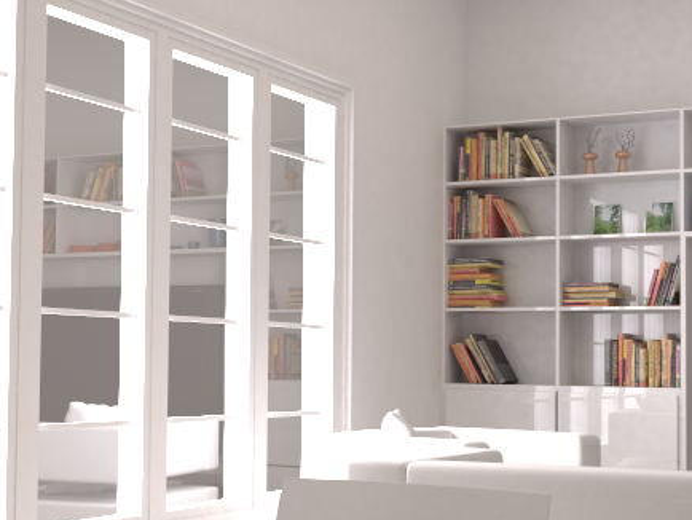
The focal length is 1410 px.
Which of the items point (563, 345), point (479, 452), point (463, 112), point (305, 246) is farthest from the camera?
point (463, 112)

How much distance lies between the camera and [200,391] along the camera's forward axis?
230 inches

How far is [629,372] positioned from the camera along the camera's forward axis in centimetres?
763

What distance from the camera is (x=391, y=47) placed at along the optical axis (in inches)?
296

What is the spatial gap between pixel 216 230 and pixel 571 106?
9.76 ft

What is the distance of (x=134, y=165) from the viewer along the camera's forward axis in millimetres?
5465

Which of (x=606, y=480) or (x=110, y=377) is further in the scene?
(x=110, y=377)

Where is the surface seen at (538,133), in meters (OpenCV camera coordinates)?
(1.09, -0.72, 8.19)

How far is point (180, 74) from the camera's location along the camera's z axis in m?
5.78

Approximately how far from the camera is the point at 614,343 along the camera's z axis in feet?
25.2

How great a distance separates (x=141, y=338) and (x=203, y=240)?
65 cm

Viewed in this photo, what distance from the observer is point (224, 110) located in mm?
6073

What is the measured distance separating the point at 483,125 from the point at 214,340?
270cm

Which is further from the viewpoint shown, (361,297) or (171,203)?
(361,297)

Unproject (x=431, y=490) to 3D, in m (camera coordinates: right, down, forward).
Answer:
(0.14, 0.38, 2.34)

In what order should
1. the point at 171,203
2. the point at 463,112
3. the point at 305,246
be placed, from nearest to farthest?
the point at 171,203 < the point at 305,246 < the point at 463,112

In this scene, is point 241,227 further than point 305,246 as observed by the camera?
No

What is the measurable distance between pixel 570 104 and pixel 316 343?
2.39m

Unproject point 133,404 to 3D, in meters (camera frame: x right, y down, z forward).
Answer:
(-0.82, 0.56, 5.41)

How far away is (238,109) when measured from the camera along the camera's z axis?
6181 mm

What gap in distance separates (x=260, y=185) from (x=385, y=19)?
64.4 inches

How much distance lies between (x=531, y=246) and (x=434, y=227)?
0.60m

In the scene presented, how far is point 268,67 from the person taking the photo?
6335 millimetres
